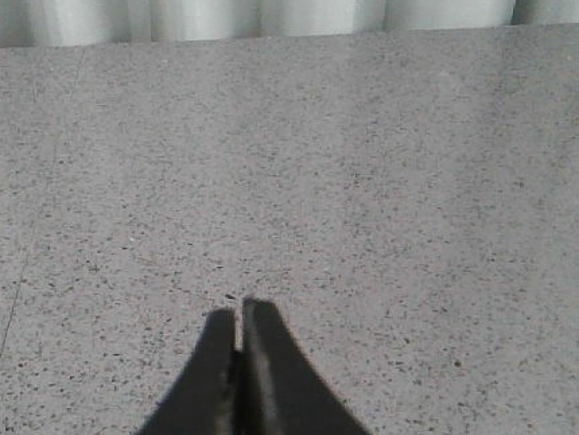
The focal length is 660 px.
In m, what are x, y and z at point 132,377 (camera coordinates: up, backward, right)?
(-0.082, -0.340, -0.080)

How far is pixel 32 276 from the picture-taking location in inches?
15.37

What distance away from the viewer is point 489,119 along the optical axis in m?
0.556

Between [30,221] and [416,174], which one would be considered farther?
[416,174]

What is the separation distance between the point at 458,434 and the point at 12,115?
1.357 ft

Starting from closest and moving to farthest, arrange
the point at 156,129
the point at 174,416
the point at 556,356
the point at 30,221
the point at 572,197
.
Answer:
the point at 174,416 < the point at 556,356 < the point at 30,221 < the point at 572,197 < the point at 156,129

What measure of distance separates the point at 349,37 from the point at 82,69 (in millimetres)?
270

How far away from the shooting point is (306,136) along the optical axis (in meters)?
0.525

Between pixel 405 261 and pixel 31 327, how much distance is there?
223 millimetres

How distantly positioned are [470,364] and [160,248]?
191 mm

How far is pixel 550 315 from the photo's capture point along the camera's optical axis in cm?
39.1

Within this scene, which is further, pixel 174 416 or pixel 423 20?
pixel 423 20

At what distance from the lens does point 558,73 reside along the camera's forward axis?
626 millimetres

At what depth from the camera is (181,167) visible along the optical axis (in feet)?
1.591

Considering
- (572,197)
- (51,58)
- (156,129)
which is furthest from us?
(51,58)

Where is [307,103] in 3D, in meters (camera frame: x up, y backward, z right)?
(0.098, -0.567, 0.016)

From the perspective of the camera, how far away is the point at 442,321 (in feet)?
1.257

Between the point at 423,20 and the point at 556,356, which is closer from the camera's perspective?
the point at 556,356

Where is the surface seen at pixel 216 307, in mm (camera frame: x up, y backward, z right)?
(-51, -380, -42)

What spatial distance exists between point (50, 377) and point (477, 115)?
39.3 cm

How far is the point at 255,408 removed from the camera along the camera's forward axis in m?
0.089

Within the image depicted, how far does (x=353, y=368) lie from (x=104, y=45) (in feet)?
1.439

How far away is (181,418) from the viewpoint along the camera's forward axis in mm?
79
